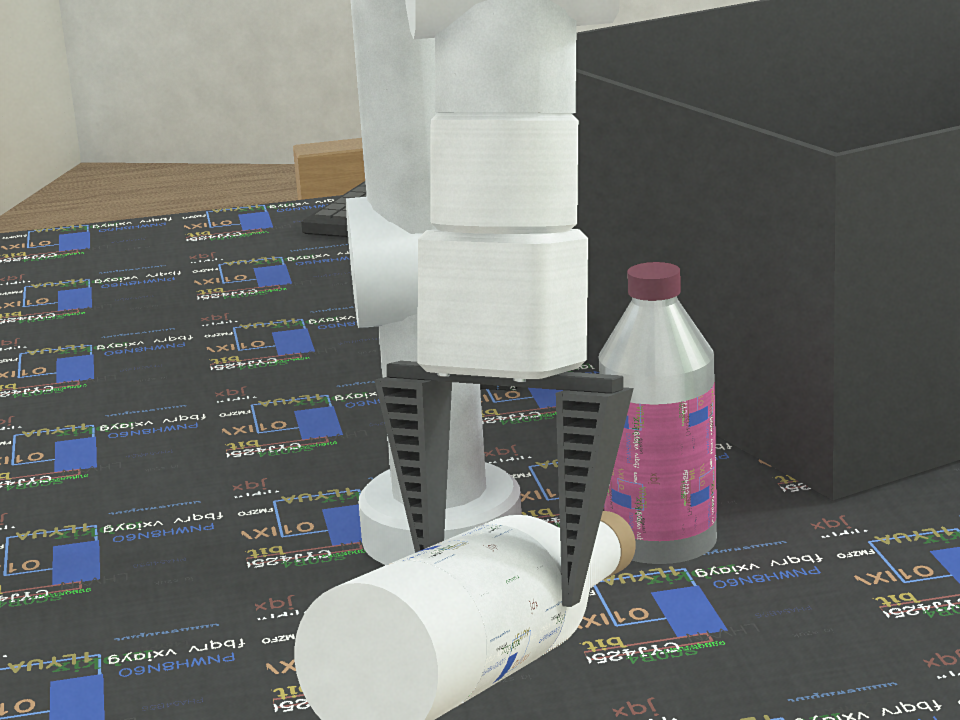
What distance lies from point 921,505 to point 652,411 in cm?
20.3

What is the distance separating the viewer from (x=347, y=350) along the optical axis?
1501 millimetres

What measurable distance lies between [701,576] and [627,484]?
68mm

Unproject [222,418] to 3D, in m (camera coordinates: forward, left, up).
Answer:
(1.388, 0.184, -0.042)

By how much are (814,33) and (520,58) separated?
34.73 inches

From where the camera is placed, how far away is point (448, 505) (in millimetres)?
1148

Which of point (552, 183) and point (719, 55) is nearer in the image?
point (552, 183)

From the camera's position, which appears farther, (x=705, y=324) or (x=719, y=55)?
(x=719, y=55)

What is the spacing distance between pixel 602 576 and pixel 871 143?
2.851 ft

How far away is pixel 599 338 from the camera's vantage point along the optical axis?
141.5cm

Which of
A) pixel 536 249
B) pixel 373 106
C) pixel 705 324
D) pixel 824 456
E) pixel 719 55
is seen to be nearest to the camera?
pixel 536 249

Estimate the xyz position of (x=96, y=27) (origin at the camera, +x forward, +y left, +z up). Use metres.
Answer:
(5.026, 0.994, 0.861)

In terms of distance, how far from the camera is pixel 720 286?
1259mm

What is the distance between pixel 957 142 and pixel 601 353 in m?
0.253

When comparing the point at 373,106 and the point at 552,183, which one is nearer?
the point at 552,183

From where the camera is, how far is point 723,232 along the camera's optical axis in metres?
1.241

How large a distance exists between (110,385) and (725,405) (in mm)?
475

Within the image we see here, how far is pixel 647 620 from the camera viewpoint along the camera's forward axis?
108.0cm

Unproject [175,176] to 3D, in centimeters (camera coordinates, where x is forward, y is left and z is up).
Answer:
(499.3, 78.4, 47.2)

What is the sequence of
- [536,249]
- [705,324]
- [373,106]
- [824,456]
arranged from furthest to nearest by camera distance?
[705,324], [824,456], [373,106], [536,249]

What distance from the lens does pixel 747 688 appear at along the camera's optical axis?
100.7 cm

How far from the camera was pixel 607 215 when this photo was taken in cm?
136.6

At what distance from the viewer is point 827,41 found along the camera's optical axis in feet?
5.230
